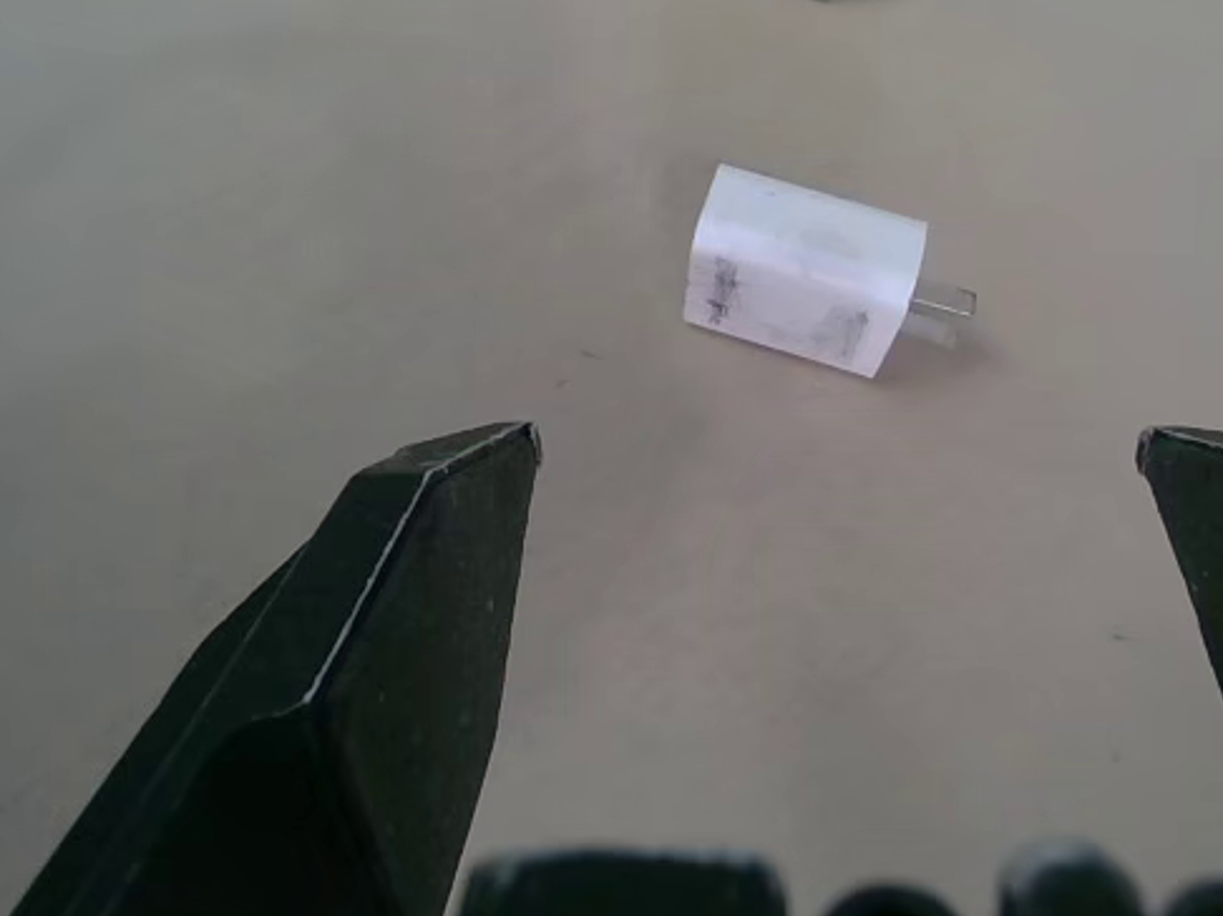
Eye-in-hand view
the white charger at x=806, y=273 camera distance = 20.3 centimeters
the white charger at x=806, y=273 grasp width = 3.6 centimeters
